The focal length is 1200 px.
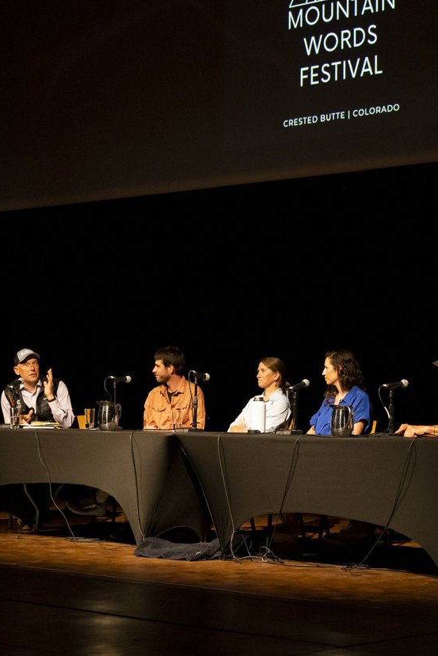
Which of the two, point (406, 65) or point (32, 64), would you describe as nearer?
point (406, 65)

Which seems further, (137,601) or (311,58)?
(311,58)

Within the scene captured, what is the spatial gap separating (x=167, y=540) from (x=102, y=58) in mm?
3417

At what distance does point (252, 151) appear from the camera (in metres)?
7.31

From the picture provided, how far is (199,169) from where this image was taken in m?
7.60

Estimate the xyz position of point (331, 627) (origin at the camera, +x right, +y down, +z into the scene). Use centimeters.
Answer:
(39, 105, 420)

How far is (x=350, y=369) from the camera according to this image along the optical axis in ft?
20.9

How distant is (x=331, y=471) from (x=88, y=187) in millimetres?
3412

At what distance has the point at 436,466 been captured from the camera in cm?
517

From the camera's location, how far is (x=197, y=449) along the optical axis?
19.9 feet

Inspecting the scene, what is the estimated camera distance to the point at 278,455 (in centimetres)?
572

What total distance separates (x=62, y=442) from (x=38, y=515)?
3.06ft

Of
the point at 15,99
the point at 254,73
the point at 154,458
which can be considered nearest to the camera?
the point at 154,458

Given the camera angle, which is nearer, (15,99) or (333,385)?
(333,385)

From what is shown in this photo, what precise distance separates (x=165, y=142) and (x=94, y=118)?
25.8 inches

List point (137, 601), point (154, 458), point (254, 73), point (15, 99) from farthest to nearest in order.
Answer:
point (15, 99), point (254, 73), point (154, 458), point (137, 601)

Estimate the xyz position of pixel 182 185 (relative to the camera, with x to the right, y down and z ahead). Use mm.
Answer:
(-233, -912, 7687)

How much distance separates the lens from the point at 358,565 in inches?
233

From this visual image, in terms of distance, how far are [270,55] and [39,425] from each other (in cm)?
260

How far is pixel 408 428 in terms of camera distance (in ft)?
17.7

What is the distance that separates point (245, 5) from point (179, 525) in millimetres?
3223

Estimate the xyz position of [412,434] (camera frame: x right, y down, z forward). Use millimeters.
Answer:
(866, 476, 5372)

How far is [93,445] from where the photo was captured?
6.37m
